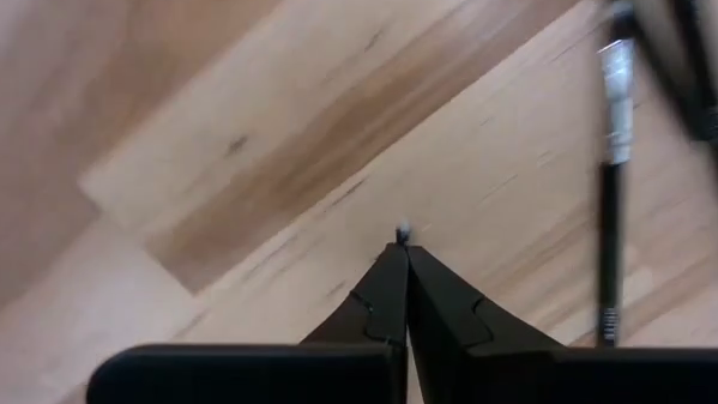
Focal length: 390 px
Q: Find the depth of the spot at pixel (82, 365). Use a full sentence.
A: The depth of the spot at pixel (82, 365) is 4.7 inches.
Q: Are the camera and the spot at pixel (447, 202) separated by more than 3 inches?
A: Yes
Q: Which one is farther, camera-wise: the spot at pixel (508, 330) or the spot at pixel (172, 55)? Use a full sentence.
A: Of the spot at pixel (508, 330) and the spot at pixel (172, 55), the one farther from the camera is the spot at pixel (172, 55).
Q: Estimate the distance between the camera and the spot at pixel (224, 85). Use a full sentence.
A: The spot at pixel (224, 85) is at a depth of 3.9 inches.
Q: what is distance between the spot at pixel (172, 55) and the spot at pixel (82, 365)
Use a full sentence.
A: From the spot at pixel (172, 55) to the spot at pixel (82, 365) it is 3.8 inches.
